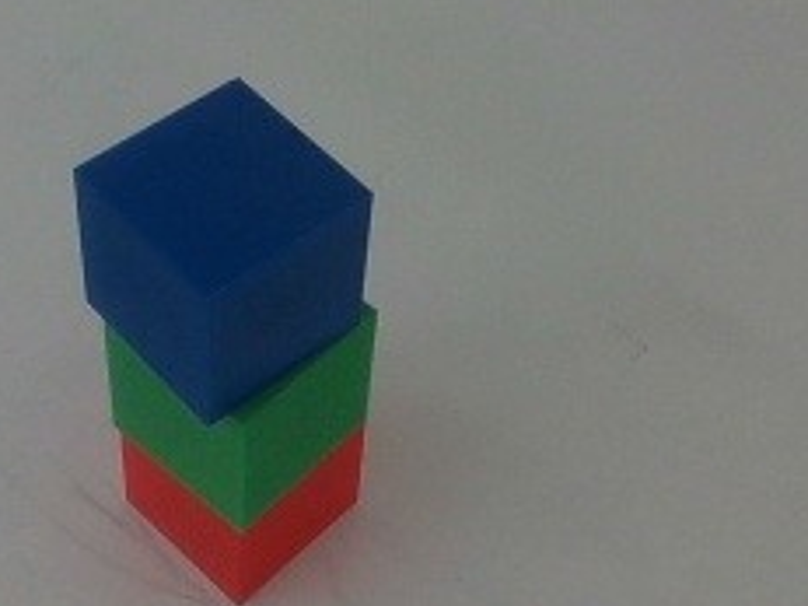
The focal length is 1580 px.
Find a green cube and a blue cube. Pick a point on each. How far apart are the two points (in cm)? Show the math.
Green cube: at (243, 457), depth ~ 39.8 cm
Blue cube: at (222, 211), depth ~ 37.1 cm
Offset across the image ~ 6.3 cm
Depth offset = 39.8 - 37.1 = 2.7 cm
Total distance = sqrt(offset across the image**2 + depth offset**2) = sqrt(6.3**2 + 2.7**2) = 6.9 cm
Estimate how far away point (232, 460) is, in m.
0.403
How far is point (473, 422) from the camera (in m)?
0.511
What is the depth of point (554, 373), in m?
0.527
